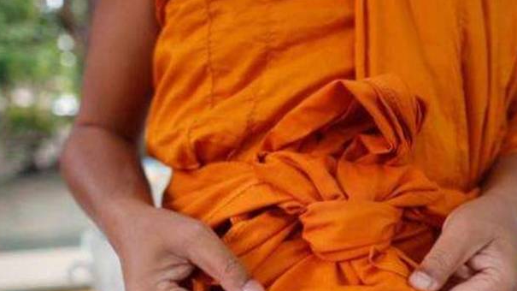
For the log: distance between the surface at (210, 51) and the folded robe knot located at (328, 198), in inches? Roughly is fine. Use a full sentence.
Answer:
The folded robe knot located at (328, 198) lies at a distance from the surface at (210, 51) of about 7 in.
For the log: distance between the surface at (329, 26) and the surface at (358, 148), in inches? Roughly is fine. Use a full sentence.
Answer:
The surface at (358, 148) lies at a distance from the surface at (329, 26) of about 5 in.
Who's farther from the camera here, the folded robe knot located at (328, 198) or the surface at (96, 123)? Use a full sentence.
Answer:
Between the folded robe knot located at (328, 198) and the surface at (96, 123), the greater distance from the camera belongs to the surface at (96, 123).
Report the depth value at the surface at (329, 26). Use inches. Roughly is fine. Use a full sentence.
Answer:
The distance from the camera to the surface at (329, 26) is 31 in.
